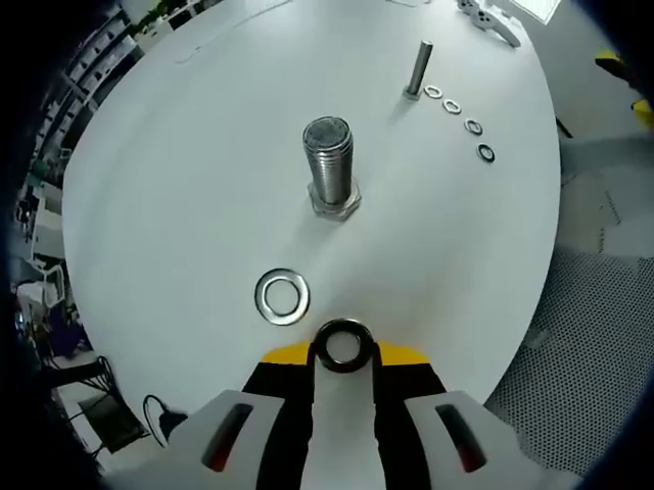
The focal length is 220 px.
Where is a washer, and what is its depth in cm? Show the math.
Pixel: (278, 275)
Edge pixels: (282, 268), (282, 325)
Apparent size = 325 − 268 = 57 px
Physical size ≈ 3.6 cm
Depth = focal length × physical size / apparent size = 220 × 3.6 / 57 = 13.9 cm
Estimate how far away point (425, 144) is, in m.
0.144
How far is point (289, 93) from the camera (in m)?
0.156
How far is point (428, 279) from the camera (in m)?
0.129
